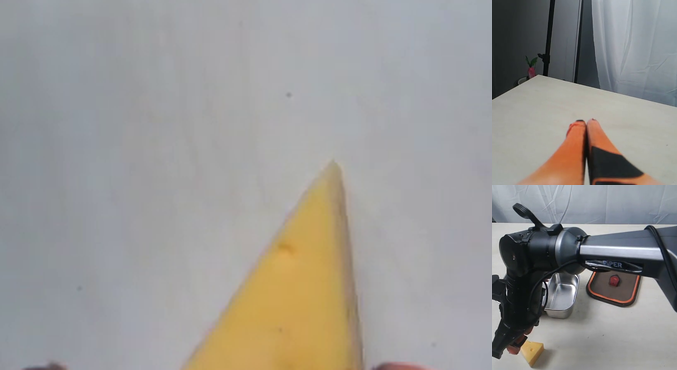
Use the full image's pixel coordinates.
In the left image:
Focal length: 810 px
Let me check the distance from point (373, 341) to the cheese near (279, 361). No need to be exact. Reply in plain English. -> The distance from point (373, 341) to the cheese near (279, 361) is 4 cm.
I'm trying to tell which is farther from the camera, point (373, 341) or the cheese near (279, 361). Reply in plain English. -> Of point (373, 341) and the cheese near (279, 361), the one with the larger depth is point (373, 341).
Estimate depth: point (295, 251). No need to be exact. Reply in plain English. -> Point (295, 251) has a depth from the camera of 16 cm.
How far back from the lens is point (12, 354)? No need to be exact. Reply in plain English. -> Looking through the camera, point (12, 354) is about 21 cm away.
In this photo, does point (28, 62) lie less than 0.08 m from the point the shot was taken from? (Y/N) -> N
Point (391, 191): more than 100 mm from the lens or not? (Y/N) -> Y
